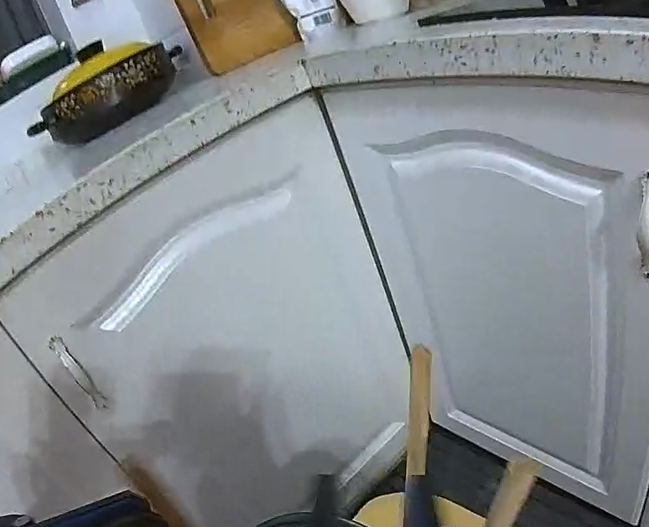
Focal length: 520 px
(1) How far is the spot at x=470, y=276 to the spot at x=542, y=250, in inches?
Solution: Between the spot at x=470, y=276 and the spot at x=542, y=250, the distance is 5 in.
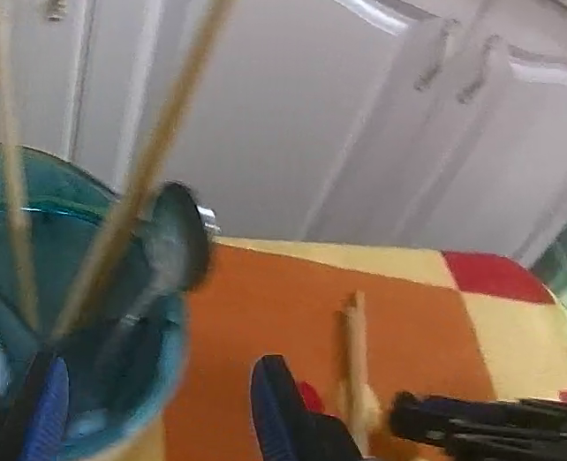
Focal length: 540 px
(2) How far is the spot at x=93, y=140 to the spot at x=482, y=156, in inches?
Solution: Between the spot at x=93, y=140 and the spot at x=482, y=156, the distance is 22 in.
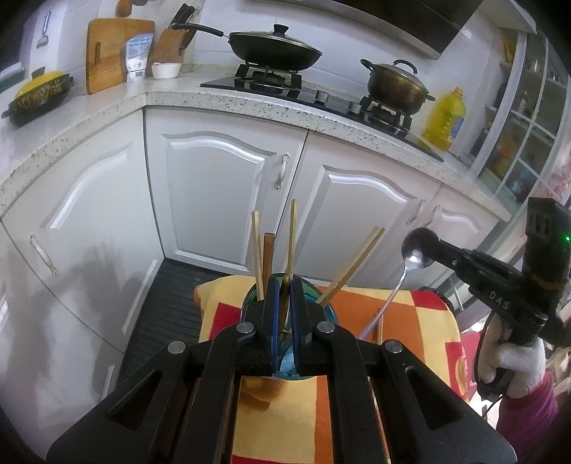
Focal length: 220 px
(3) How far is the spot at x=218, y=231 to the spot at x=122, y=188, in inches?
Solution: Between the spot at x=218, y=231 and the spot at x=122, y=188, the distance is 14 in.
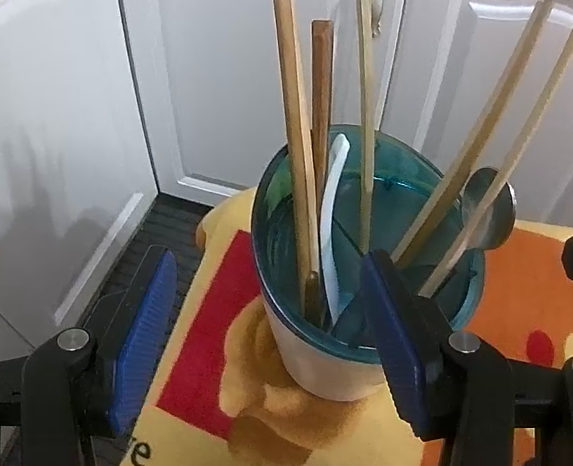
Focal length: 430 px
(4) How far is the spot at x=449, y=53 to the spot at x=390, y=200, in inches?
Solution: Between the spot at x=449, y=53 and the spot at x=390, y=200, the distance is 16 in.
